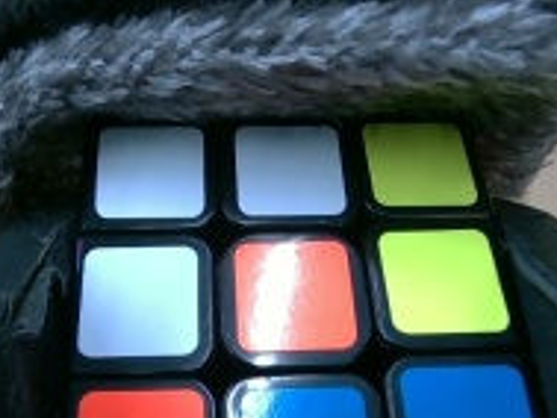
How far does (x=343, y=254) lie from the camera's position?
0.089m

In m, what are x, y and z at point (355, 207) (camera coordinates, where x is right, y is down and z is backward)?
(0.011, 0.000, -0.092)

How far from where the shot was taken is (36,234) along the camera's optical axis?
8.9cm

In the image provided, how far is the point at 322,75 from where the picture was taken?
0.332 feet

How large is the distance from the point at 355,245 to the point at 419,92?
2.5 centimetres

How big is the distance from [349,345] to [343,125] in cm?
3.5

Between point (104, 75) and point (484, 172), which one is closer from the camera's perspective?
point (104, 75)

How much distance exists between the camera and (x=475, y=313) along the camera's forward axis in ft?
0.280

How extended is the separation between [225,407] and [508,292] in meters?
0.041

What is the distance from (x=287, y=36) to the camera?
9.9cm

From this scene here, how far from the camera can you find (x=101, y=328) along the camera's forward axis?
80 mm

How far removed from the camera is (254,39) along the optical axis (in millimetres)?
99

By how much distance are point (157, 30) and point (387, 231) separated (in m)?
0.046

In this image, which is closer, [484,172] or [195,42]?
[195,42]

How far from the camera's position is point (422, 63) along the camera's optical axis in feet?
0.323

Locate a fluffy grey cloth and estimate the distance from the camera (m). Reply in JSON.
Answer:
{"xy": [231, 39], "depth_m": 0.099}

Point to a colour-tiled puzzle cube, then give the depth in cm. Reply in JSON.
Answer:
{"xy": [296, 328], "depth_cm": 8.3}

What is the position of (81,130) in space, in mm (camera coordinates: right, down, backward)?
(-30, -12, -95)
